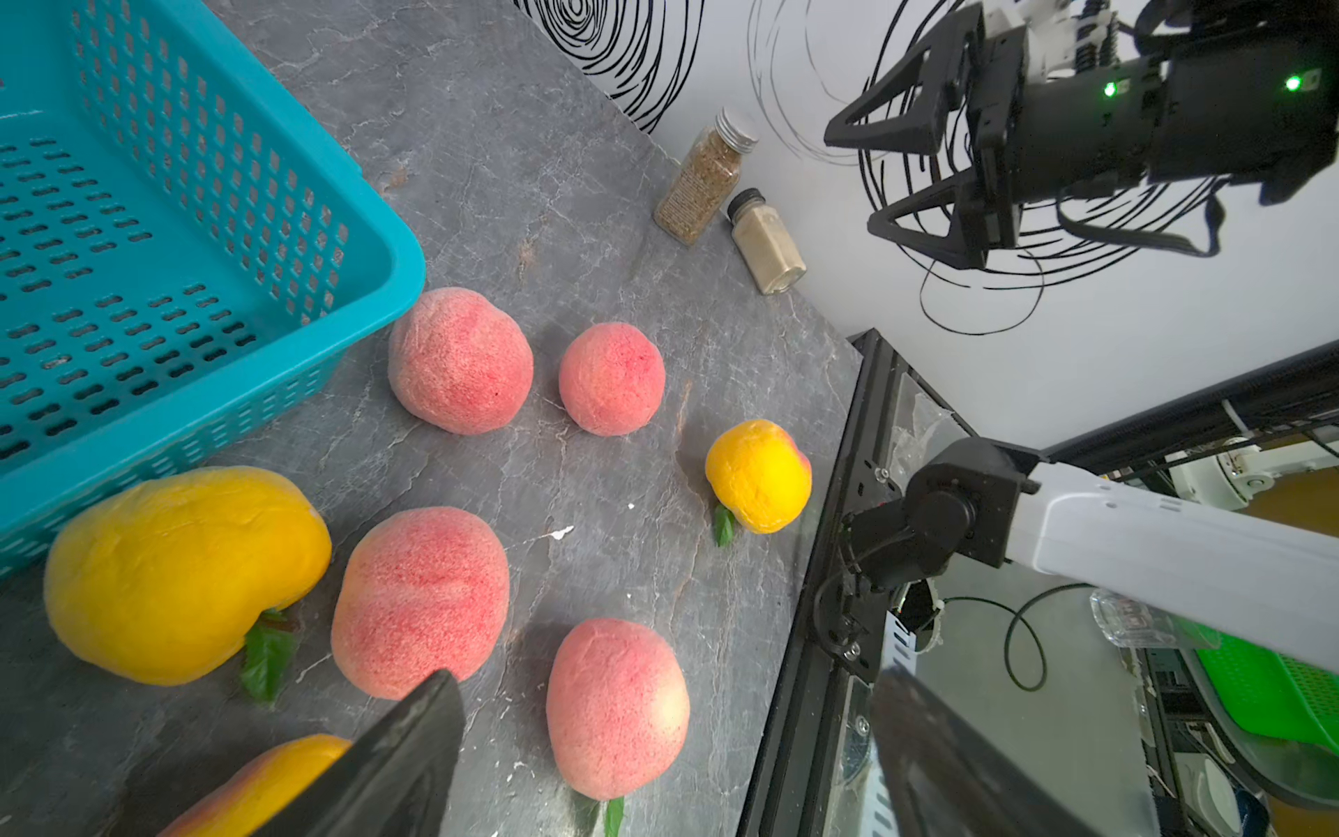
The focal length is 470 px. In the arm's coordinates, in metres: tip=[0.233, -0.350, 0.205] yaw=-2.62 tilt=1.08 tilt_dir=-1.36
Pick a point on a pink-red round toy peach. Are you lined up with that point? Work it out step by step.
Pink-red round toy peach: at (420, 601)
Going straight down, the gripper lands at: (474, 705)
Gap right in the image ~ -0.041 m
Gap up in the image ~ 0.033 m
Image right, in the arm's axes = (cos(yaw), sin(yaw)) = (cos(-2.62), sin(-2.62)) = (-0.867, -0.498)
Image up, in the arm's axes = (-sin(yaw), cos(yaw)) = (0.498, -0.867)
Move = gap right * image right + gap up * image up = -0.041 * (-0.867, -0.498) + 0.033 * (0.498, -0.867) = (0.052, -0.008) m
Goal = tip + move = (0.233, -0.350) + (0.052, -0.008) = (0.285, -0.358) m
Distance to move = sqrt(0.052**2 + (-0.008)**2) = 0.053 m
Lined up (within 0.02 m)? 0.053 >= 0.02, so no
